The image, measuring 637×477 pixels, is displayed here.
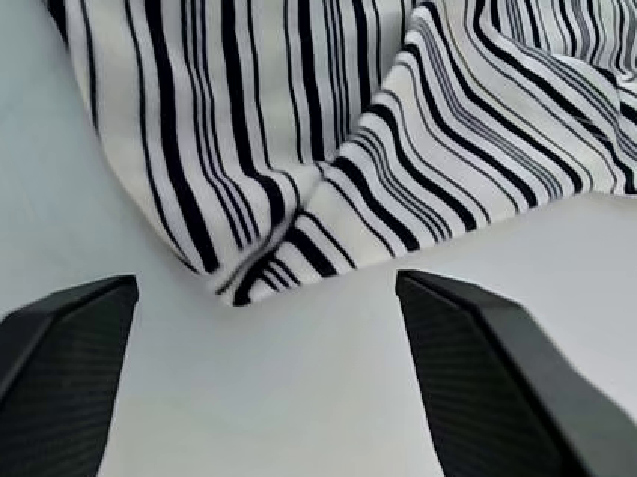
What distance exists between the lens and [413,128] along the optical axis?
5.49 inches

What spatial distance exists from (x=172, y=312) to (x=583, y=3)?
0.188 metres

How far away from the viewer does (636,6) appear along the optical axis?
0.656 ft

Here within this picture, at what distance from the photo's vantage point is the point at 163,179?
0.349 feet

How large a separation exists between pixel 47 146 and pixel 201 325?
2.17 inches

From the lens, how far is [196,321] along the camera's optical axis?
11.4cm

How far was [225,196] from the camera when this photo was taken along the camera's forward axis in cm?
11.3

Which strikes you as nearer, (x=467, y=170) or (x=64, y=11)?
(x=64, y=11)

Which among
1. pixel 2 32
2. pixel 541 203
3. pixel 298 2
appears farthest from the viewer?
pixel 541 203

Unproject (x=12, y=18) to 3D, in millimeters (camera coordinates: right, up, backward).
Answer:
(-67, 48, -94)

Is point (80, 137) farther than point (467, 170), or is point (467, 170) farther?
point (467, 170)

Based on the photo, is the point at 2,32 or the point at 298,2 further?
the point at 298,2

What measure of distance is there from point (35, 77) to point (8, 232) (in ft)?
0.114

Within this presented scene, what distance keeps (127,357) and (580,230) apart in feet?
0.556

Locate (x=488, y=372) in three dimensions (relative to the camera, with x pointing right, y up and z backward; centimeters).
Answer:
(2.4, -1.9, -6.7)

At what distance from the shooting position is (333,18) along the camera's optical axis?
128 mm

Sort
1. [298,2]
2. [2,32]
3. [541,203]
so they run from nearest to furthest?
1. [2,32]
2. [298,2]
3. [541,203]

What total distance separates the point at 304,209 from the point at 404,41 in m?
0.061

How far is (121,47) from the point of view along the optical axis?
0.330ft

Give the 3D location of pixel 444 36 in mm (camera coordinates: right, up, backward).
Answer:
(39, 63, -146)

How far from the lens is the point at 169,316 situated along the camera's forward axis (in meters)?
0.111

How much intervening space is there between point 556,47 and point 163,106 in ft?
0.478

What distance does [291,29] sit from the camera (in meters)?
0.122
